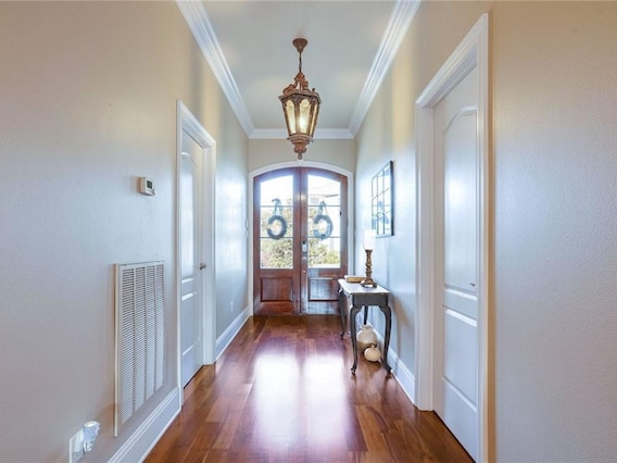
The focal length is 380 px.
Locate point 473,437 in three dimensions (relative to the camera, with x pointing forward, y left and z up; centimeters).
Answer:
(194, -84, -105)

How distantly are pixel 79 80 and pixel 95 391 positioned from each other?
1251 millimetres

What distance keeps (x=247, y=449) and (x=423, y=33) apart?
276 centimetres

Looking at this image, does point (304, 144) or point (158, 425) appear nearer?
point (158, 425)

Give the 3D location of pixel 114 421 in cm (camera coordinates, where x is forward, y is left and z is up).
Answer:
(171, 88, -86)

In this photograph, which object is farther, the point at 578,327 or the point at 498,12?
the point at 498,12

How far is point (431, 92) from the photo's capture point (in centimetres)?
237

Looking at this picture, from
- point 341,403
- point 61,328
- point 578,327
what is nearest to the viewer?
point 578,327

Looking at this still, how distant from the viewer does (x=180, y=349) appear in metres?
2.59

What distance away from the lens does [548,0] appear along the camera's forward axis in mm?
1238

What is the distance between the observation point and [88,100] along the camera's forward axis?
4.91ft

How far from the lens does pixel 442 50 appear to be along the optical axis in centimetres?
218

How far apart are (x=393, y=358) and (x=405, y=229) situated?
3.86 ft

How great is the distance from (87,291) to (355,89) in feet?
12.0

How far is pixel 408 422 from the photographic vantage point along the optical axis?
237 cm

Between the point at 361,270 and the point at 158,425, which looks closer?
the point at 158,425

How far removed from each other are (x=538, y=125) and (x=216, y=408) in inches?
97.0

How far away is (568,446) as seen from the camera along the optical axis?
45.6 inches

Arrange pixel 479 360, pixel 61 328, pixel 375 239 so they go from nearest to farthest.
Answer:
1. pixel 61 328
2. pixel 479 360
3. pixel 375 239

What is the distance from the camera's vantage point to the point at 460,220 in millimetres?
2165

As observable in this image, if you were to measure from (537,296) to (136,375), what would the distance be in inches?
71.5

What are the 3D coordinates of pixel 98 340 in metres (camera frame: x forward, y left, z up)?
(1.59, 0.89, -0.46)

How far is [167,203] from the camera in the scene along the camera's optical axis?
240cm
